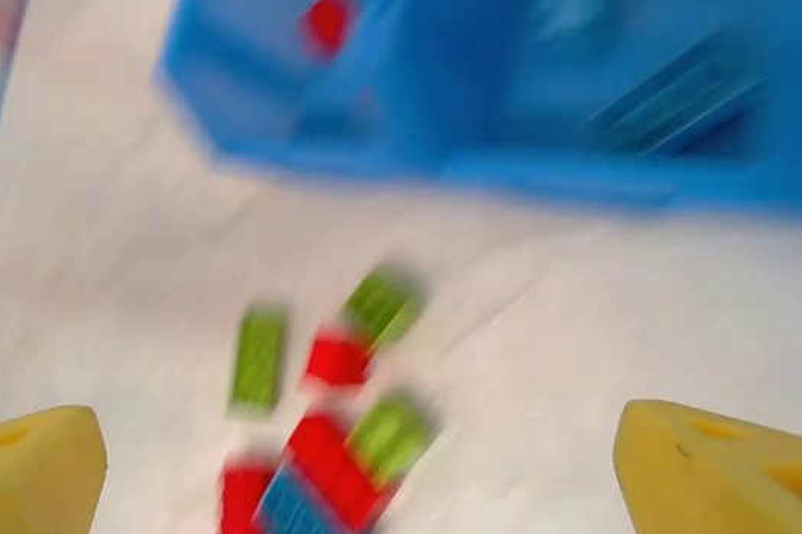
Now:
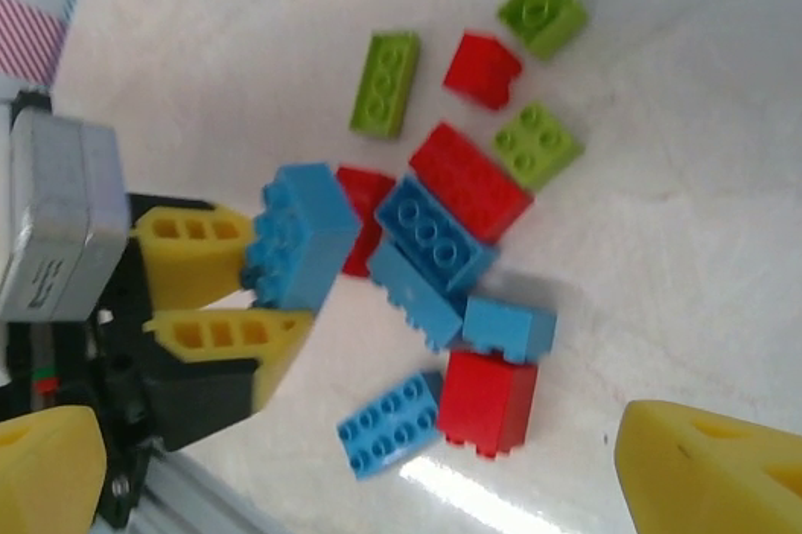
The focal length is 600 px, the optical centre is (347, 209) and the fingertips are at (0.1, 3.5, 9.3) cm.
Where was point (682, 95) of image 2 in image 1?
[509, 385]
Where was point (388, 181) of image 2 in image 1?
[268, 473]
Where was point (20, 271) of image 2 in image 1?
out of view
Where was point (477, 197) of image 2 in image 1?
[349, 485]
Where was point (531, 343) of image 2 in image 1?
out of view
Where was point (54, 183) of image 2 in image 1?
out of view
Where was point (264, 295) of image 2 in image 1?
out of view
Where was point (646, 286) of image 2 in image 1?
out of view
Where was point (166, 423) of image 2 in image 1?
out of view
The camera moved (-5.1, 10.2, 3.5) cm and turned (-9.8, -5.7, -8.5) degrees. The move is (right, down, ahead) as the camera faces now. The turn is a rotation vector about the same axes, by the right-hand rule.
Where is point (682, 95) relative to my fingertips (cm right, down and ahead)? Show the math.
Same point in image 1: (509, 385)
Lens distortion: small
Without the rotation = (509, 385) rotated by (9.8, 5.7, 8.5) degrees = (547, 308)
Shift in y = 308 - 95 = 213 px
Pixels from centre = 308 - 209 = 99 px
Depth = (focal length * move down - pixels from centre * move ahead) / shift = (600 * 10.2 - 99 * 3.5) / 213 = (6120 - 346.5) / 213 = 5773.5 / 213 = 27.1 cm
Right of the camera: about 15.3 cm
Down from the camera: about -5.2 cm
From the fingertips = (right, down, depth) - fingertips = (15.3, -5.2, 27.1) - (0.1, 3.5, 9.3) = (15.2, -8.7, 17.8) cm
Between the fingers? no
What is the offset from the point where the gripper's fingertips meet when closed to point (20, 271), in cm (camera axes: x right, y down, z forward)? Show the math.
Same point in image 1: out of view, so can't triangulate
Depth: about 14.1 cm
Right of the camera = (x - centre x) * depth / focal length = (20 - 347) * 14.1 / 600 = -7.7 cm
Down from the camera = (y - centre y) * depth / focal length = (271 - 209) * 14.1 / 600 = 1.5 cm
From the fingertips = (right, down, depth) - fingertips = (-7.7, 1.5, 14.1) - (0.1, 3.5, 9.3) = (-7.8, -2.0, 4.8) cm
Between the fingers? no
